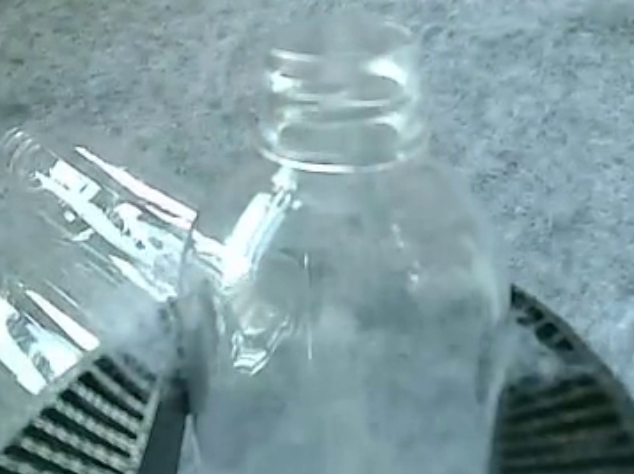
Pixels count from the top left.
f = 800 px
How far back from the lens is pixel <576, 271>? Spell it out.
Twenty-two centimetres.
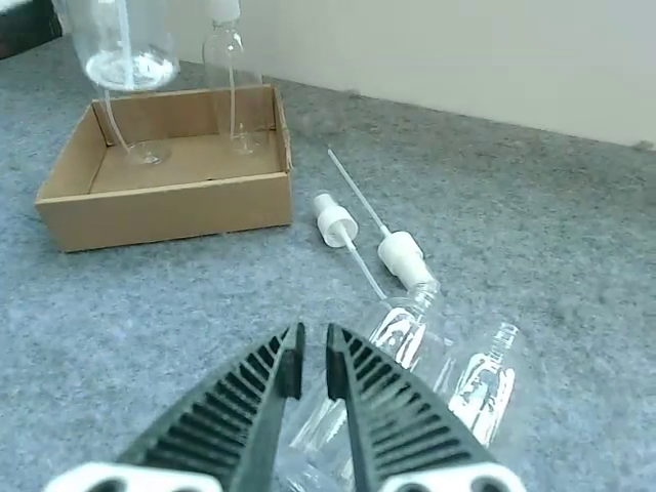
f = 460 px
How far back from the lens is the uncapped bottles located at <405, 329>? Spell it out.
Twenty-one centimetres.
